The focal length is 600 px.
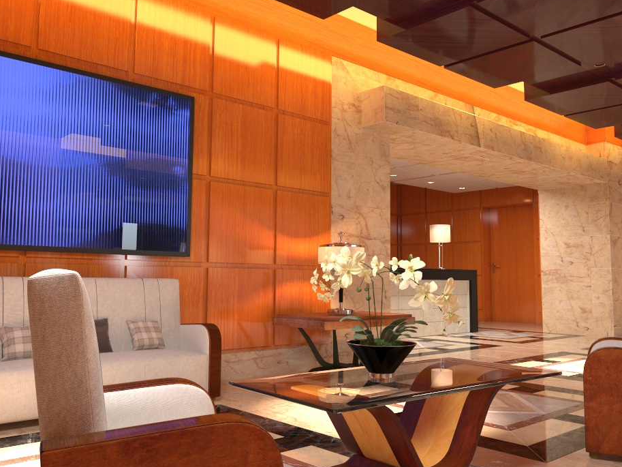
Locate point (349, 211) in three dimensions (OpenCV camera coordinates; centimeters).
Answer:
(44, -25, 690)

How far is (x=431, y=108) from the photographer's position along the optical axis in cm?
747

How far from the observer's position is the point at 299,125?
20.9 ft

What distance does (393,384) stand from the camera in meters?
2.68

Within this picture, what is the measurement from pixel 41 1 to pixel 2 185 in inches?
58.5

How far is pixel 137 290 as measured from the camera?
4.74 m

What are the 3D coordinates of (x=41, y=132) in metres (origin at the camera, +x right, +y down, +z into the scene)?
(-2.04, -0.76, 4.51)

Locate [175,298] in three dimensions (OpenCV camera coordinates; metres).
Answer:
(-1.12, 0.53, 4.97)

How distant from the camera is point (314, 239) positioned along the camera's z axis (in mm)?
6445

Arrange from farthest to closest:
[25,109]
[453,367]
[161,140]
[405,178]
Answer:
[405,178] > [161,140] > [25,109] > [453,367]

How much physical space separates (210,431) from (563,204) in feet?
37.2

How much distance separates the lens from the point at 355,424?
2762 mm

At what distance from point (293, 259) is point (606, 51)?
3.83 m

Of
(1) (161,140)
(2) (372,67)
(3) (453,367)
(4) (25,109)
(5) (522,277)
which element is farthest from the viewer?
(5) (522,277)

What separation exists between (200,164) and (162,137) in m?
0.46

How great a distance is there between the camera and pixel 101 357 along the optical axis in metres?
4.17

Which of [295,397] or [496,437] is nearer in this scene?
[295,397]

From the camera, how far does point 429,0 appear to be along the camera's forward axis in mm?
5239

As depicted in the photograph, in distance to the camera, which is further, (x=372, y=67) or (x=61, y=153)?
(x=372, y=67)

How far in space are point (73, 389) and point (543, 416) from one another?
3771 mm

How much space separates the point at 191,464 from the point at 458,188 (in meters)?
12.3

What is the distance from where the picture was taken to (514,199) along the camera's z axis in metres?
13.7

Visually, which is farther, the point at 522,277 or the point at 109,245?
the point at 522,277
